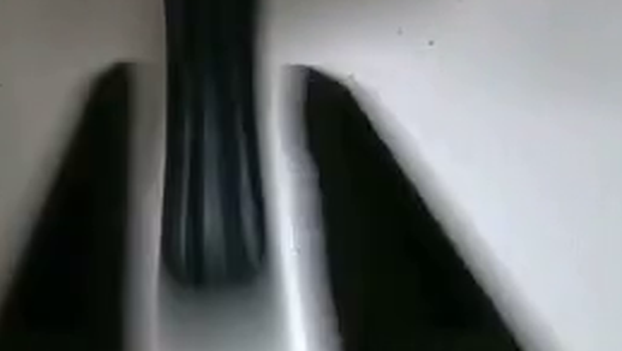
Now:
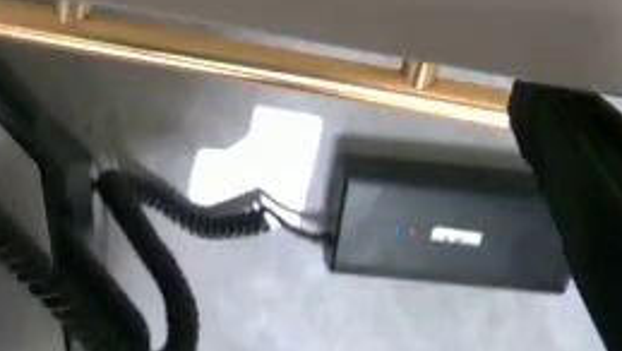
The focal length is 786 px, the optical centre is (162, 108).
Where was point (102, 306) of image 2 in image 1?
out of view
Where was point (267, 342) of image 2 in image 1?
out of view
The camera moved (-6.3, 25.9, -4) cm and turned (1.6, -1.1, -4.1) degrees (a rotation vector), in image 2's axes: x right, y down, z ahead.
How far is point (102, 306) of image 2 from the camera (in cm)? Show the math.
In image 1: out of view, so can't triangulate
Depth by eye: about 49.5 cm
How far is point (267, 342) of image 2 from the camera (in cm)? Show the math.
In image 1: out of view, so can't triangulate
Depth by eye: about 78.7 cm
